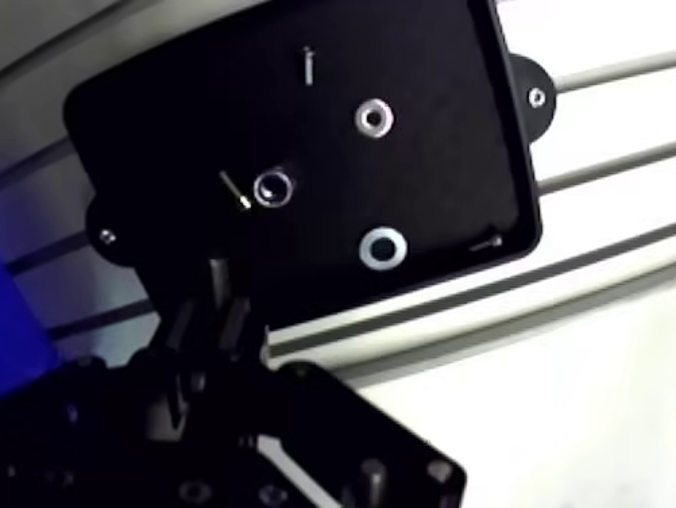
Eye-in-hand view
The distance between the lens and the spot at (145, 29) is 213 mm.
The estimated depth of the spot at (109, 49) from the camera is 215 mm.
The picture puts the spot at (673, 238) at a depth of 267 mm.
